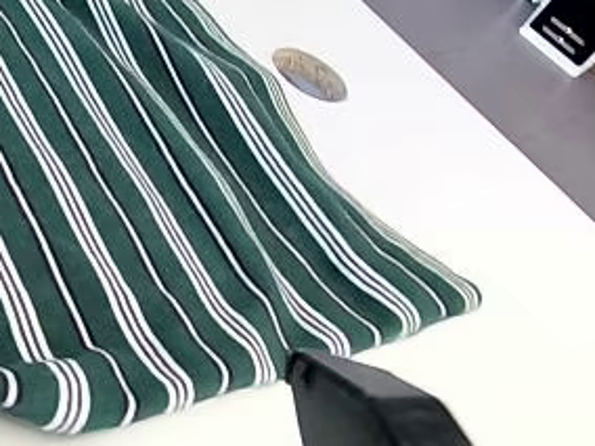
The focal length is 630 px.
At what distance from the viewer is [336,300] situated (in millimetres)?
279

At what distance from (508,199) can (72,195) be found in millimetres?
284

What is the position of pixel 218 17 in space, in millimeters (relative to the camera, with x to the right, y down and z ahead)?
(-49, -125, 403)

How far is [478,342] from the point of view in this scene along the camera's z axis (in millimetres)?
317

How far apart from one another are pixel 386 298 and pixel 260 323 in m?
0.074

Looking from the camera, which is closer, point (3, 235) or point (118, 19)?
point (3, 235)

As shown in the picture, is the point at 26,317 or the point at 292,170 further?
the point at 292,170

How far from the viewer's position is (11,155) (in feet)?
0.749

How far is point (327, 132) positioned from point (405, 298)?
0.119m

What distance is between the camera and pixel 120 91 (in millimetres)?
297

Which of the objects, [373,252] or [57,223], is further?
[373,252]

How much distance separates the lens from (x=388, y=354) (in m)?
0.280

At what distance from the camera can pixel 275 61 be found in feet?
1.313

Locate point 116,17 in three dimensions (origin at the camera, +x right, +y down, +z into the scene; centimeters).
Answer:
(-9.4, -10.6, 33.0)

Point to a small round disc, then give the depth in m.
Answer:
(309, 74), 0.413 m

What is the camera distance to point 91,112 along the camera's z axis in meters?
0.275

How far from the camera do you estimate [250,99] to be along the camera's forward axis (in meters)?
0.337

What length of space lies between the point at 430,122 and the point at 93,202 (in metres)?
0.274
